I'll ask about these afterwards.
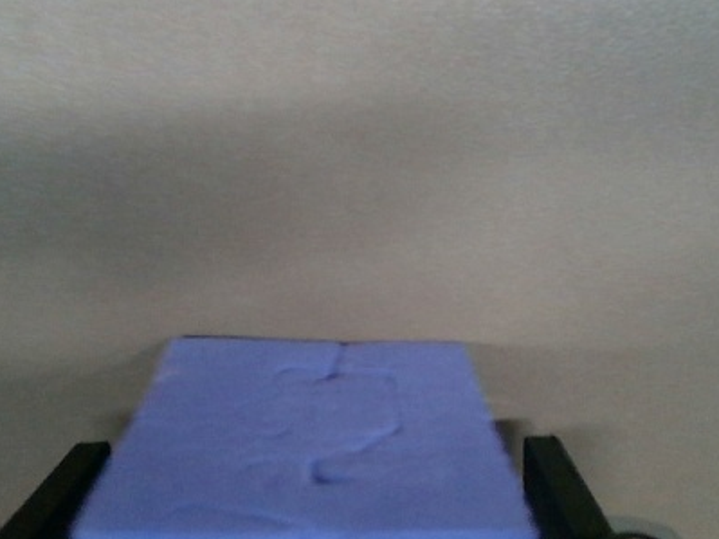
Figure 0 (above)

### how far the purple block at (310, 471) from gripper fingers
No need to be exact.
6 centimetres

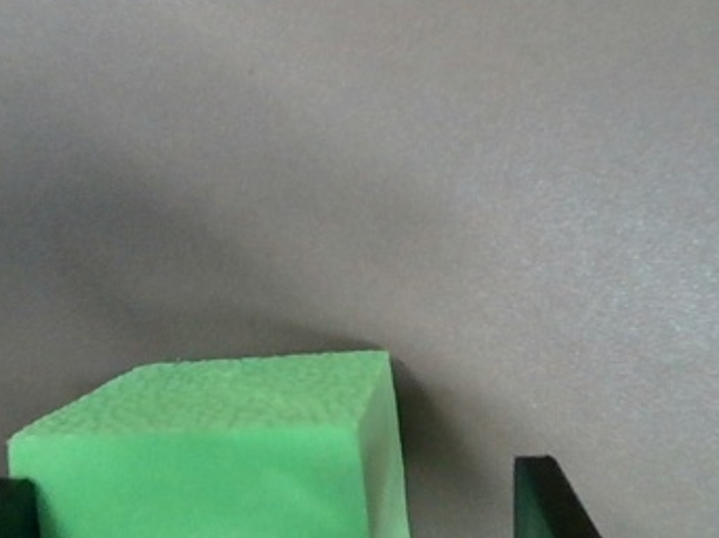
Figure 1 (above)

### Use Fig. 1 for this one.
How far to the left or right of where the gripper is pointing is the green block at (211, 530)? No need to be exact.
1 centimetre to the left

